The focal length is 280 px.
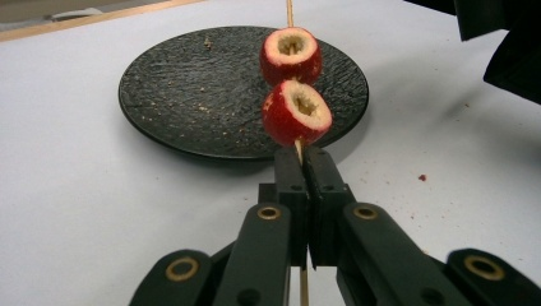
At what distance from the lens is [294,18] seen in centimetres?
40.7

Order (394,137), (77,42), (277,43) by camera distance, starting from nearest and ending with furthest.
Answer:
(277,43) < (394,137) < (77,42)

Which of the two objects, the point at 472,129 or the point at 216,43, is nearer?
the point at 472,129

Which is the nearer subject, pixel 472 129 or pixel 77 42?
pixel 472 129

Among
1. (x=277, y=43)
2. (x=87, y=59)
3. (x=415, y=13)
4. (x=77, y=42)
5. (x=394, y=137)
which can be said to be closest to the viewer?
(x=277, y=43)

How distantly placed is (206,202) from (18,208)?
11.1cm

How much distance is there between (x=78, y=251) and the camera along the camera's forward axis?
0.487 ft

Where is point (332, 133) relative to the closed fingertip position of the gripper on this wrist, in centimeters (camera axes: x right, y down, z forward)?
(3.4, -2.2, 8.2)

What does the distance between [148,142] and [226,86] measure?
86 mm

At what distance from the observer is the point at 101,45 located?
31.7cm

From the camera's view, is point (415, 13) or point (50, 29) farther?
point (415, 13)

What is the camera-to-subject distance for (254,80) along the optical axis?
10.29 inches

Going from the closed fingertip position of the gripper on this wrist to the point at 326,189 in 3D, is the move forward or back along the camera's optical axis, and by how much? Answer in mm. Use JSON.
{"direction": "back", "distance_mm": 36}

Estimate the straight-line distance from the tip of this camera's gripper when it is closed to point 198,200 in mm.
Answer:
86

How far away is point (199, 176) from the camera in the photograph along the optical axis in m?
0.189

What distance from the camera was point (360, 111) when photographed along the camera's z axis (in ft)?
0.698

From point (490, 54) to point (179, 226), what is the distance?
417mm

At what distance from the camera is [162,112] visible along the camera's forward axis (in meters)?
0.209

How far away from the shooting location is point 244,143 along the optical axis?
19.2cm

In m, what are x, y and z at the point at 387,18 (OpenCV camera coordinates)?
(0.179, -0.207, 0.423)

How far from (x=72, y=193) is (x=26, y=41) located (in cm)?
25.9

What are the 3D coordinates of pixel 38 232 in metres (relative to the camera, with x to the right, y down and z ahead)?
(-0.131, 0.045, 0.155)

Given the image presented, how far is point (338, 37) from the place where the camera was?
0.365 m

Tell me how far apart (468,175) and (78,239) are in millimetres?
260

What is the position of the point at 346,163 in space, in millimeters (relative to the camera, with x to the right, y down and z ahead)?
(56, 8, 206)

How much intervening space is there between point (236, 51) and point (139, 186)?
0.582ft

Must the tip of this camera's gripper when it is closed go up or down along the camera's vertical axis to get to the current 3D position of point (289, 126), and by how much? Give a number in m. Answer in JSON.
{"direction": "up", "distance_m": 0.018}
